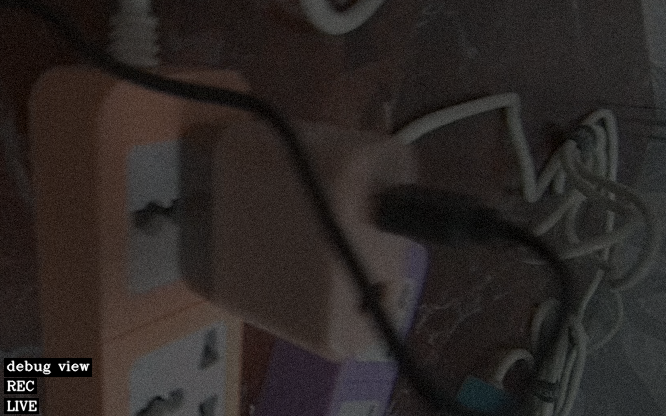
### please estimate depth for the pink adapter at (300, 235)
The depth is 11.0 centimeters.

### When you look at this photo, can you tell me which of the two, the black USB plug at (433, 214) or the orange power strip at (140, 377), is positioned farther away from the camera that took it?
The more distant is the orange power strip.

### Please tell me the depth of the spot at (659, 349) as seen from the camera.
84.0 centimeters or so.

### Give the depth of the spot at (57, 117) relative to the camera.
Around 11.0 centimeters.

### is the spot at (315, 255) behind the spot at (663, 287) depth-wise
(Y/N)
N.

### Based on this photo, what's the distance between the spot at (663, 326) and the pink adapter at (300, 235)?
They're about 84.3 centimeters apart.

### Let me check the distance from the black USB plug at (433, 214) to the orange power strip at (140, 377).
About 7.8 centimeters.

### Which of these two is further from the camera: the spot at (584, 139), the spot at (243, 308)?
The spot at (584, 139) lies farther out.

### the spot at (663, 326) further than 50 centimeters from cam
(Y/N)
Y.

